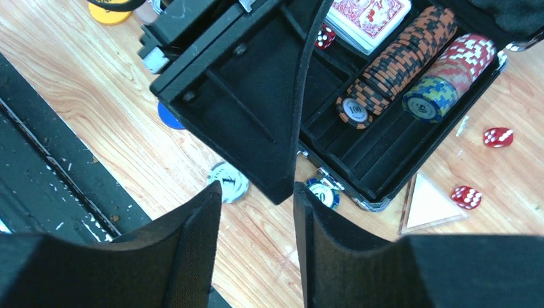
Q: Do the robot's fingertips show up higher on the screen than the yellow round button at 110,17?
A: No.
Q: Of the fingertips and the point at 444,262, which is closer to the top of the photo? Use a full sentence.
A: The fingertips are nearer the top of the photo than the point at 444,262.
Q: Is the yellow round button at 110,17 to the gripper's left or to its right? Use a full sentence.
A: In this image, the yellow round button at 110,17 sits on the gripper's left.
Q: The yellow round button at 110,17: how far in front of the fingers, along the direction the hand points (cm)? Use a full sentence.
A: The remaining forward travel before the fingers are even with the yellow round button at 110,17 is 22.8 centimeters.
